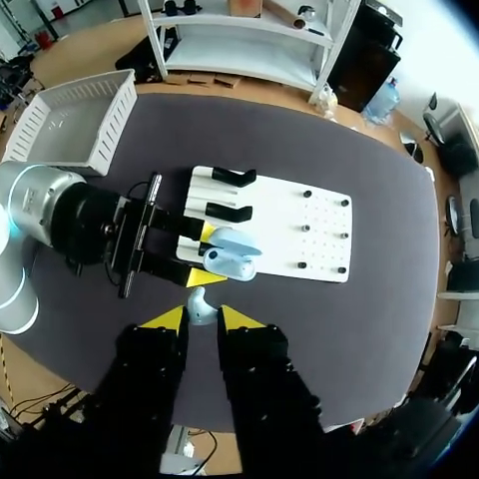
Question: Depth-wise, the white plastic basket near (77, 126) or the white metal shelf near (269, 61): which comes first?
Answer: white plastic basket

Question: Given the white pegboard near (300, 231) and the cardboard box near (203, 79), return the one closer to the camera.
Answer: white pegboard

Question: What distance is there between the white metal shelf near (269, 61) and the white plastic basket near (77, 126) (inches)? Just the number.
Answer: 57.6

